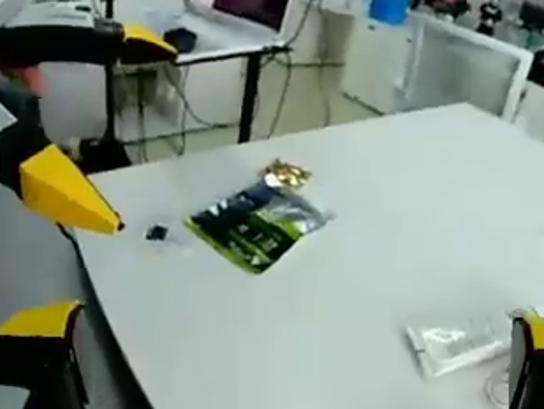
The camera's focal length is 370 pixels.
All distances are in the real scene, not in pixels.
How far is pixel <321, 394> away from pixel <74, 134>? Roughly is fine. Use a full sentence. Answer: In the real scene, pixel <321, 394> and pixel <74, 134> are separated by 1805 mm, point to point.
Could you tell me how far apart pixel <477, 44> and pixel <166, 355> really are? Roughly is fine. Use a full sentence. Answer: The distance of pixel <477, 44> from pixel <166, 355> is about 1219 mm.
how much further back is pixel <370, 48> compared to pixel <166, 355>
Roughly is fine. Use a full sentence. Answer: The difference in camera distance, pixel <370, 48> minus pixel <166, 355>, is 2528 mm.
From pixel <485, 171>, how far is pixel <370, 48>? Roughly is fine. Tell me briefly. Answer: Straight-line distance, pixel <485, 171> to pixel <370, 48>: 2505 mm.
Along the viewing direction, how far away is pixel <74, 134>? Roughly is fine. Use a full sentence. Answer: Pixel <74, 134> has a depth from the camera of 1675 mm.
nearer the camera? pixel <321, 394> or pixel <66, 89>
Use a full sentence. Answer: Of pixel <321, 394> and pixel <66, 89>, nearest the camera position is pixel <321, 394>.
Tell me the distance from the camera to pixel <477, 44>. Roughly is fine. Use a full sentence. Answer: Pixel <477, 44> lies at roughly 1001 mm from the camera.
